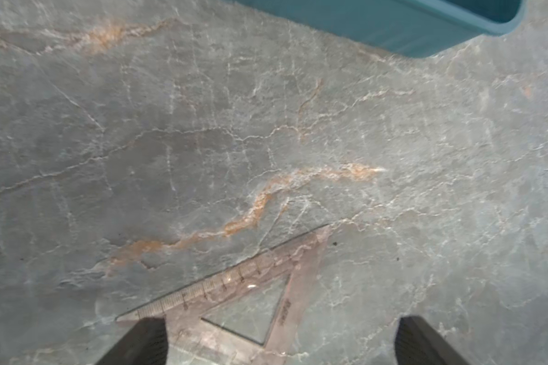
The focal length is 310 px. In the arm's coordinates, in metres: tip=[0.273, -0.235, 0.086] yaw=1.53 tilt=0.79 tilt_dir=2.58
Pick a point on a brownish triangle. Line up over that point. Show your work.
Brownish triangle: at (228, 285)
Going straight down, the gripper lands at: (212, 290)
Offset right in the picture ≈ 0.008 m
Offset up in the picture ≈ 0.002 m
Picture right, in the arm's axes = (cos(yaw), sin(yaw)) = (cos(1.53), sin(1.53)) = (0.041, 0.999)
Picture up, in the arm's axes = (-sin(yaw), cos(yaw)) = (-0.999, 0.041)
Move = offset right × picture right + offset up × picture up = 0.008 × (0.041, 0.999) + 0.002 × (-0.999, 0.041) = (-0.002, 0.008) m
Goal = tip + move = (0.273, -0.235) + (-0.002, 0.008) = (0.271, -0.227) m
Distance to move = √((-0.002)² + 0.008²) = 0.008 m
Lined up before the move (within 0.02 m)? 0.008 < 0.02, so yes
